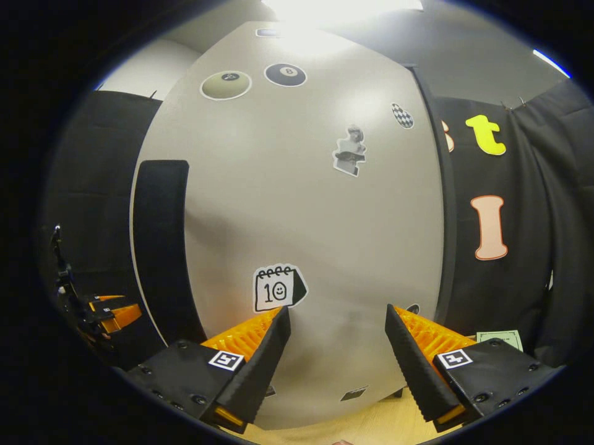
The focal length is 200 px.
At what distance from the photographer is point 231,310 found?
0.416ft

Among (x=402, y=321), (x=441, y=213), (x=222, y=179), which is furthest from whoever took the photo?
(x=441, y=213)

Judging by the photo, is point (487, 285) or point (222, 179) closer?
point (222, 179)

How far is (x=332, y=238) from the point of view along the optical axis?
0.160m

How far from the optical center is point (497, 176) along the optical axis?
47.0 centimetres

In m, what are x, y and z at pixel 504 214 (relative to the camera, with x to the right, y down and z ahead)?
(0.795, -0.047, 0.445)

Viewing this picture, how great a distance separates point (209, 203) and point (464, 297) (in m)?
0.855

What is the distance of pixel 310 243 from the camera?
0.152 m

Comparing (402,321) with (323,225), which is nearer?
(402,321)

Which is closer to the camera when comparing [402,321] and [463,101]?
[402,321]

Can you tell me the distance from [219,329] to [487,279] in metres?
0.858

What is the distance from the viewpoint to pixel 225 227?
0.130 meters

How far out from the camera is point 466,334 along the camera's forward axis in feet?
1.491

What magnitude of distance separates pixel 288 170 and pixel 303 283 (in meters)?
0.100

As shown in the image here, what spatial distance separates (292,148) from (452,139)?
88.5 cm

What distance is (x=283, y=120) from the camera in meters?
0.145

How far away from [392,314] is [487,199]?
793 millimetres

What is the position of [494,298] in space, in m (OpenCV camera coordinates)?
(0.751, 0.346, 0.418)

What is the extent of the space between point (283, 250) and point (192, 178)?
0.291 ft

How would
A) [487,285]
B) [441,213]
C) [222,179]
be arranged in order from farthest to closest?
[487,285] > [441,213] > [222,179]

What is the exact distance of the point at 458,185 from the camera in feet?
1.878

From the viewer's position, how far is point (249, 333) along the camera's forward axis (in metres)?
0.101

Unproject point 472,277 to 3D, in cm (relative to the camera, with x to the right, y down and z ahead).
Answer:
(64.9, 23.9, 49.7)
